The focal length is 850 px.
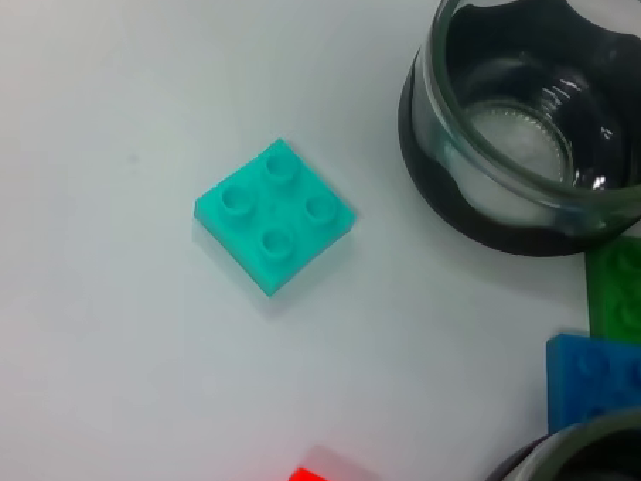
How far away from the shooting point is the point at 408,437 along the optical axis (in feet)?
0.710

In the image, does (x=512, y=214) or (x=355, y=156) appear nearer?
(x=512, y=214)

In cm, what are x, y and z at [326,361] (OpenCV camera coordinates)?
(0.1, 3.1, 22.1)

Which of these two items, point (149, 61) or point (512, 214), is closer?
point (512, 214)

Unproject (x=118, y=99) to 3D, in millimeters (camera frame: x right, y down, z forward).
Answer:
(-57, -40, 241)

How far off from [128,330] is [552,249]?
111 mm

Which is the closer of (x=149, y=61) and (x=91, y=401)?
(x=91, y=401)

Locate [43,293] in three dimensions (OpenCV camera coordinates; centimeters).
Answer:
(-7.0, 1.3, 21.5)

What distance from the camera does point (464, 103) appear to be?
0.822 feet

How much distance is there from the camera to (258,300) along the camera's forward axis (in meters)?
0.224

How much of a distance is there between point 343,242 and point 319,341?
0.029m

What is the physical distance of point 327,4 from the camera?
0.266m

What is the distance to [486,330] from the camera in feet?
0.760

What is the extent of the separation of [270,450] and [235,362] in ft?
0.077

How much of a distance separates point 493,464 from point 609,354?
0.041m

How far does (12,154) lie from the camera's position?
229mm

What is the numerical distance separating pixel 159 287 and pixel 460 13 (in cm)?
10.5

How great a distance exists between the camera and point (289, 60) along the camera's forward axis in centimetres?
25.6

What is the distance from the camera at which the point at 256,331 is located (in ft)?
0.724

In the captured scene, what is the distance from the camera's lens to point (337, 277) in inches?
9.07

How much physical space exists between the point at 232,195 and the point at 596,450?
10.6 centimetres
